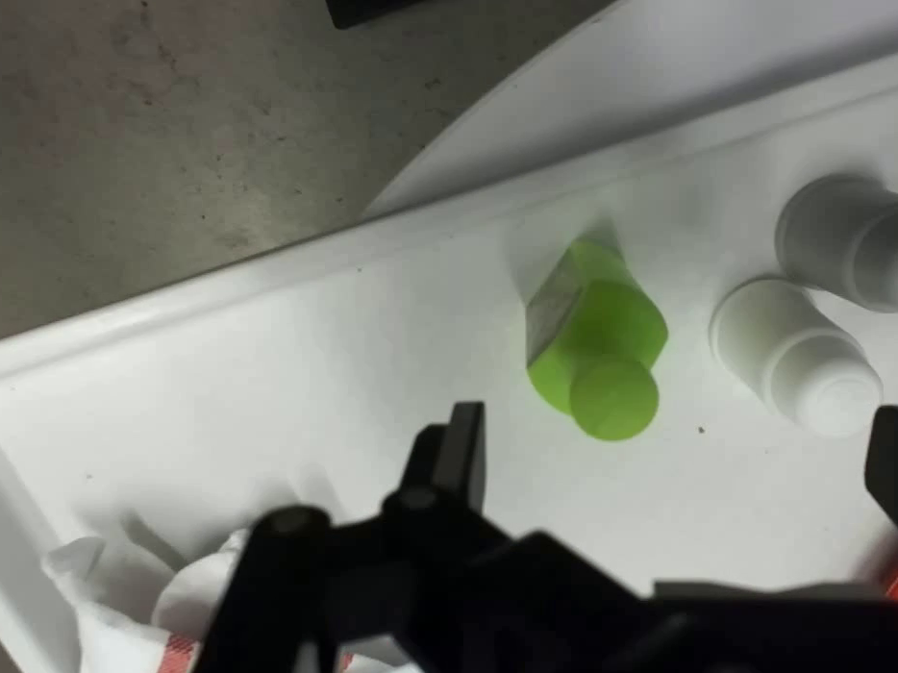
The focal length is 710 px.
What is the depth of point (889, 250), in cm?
21.0
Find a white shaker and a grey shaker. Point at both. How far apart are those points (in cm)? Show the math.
White shaker: pixel (794, 355), depth ≈ 22.5 cm
Grey shaker: pixel (877, 246), depth ≈ 21.4 cm
Offset across the image ≈ 3.9 cm
Depth offset = 22.5 - 21.4 = 1.1 cm
Straight-line distance = sqrt(offset across the image^2 + depth offset^2) = sqrt(3.9^2 + 1.1^2) = 4.1 cm
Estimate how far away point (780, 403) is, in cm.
22.5
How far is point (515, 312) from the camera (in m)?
0.276
